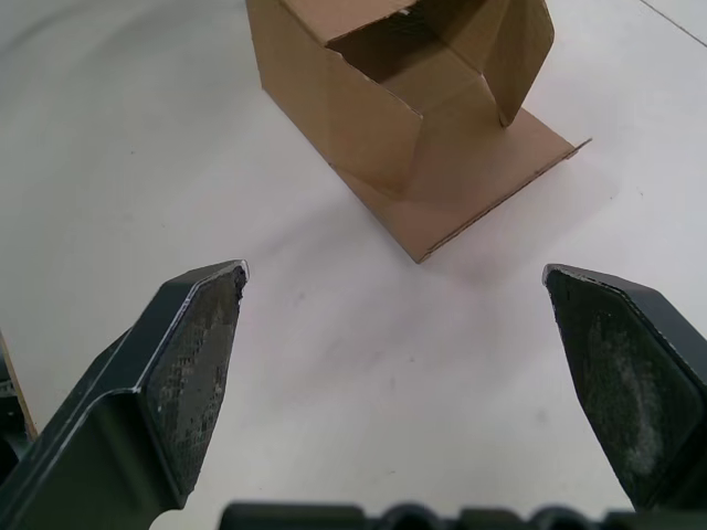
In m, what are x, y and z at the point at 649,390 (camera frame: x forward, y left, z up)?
(0.066, -0.045, -0.020)

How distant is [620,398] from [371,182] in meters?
0.150

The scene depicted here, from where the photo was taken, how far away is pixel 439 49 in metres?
0.243

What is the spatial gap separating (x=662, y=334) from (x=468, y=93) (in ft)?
0.636

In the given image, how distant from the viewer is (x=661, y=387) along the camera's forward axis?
0.207ft

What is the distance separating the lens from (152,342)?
63 millimetres

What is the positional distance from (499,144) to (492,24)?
2.29 inches

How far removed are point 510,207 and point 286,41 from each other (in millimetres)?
123

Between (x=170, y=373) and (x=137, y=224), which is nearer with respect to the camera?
(x=170, y=373)

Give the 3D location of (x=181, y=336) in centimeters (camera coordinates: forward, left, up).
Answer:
(6.7, 2.7, -1.1)

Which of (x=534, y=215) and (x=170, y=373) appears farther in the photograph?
(x=534, y=215)

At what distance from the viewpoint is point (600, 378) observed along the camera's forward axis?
7.9 cm

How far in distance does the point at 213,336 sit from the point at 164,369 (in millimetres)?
19

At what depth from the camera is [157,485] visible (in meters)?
0.065

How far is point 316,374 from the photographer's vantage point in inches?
6.88

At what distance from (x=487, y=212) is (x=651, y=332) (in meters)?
0.138

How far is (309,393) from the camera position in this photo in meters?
0.172

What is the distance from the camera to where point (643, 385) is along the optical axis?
0.219 feet

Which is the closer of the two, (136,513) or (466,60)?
(136,513)

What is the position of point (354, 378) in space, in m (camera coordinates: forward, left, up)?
(0.174, 0.001, -0.046)

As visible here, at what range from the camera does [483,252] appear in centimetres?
19.1
